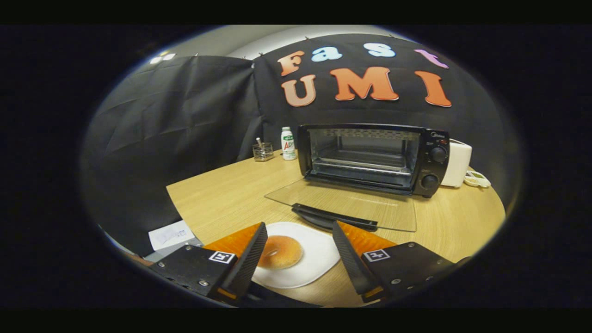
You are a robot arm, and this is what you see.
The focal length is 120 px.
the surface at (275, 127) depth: 0.878 m
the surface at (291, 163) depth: 0.557 m
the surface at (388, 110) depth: 0.535 m
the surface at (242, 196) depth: 0.356 m
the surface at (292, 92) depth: 0.796 m
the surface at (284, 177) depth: 0.442 m
